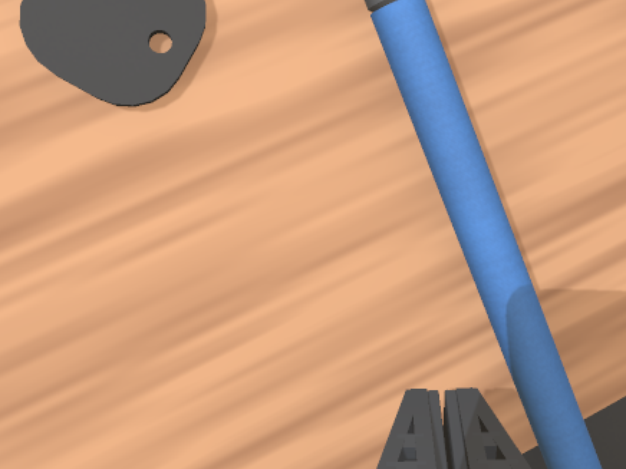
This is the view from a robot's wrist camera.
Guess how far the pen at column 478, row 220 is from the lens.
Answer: Roughly 13.4 cm.
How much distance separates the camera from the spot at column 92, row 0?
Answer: I'd estimate 12.8 cm.
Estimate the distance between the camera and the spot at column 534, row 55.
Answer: Looks like 14.4 cm.
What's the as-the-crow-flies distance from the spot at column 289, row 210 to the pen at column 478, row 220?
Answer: Looks like 3.6 cm.
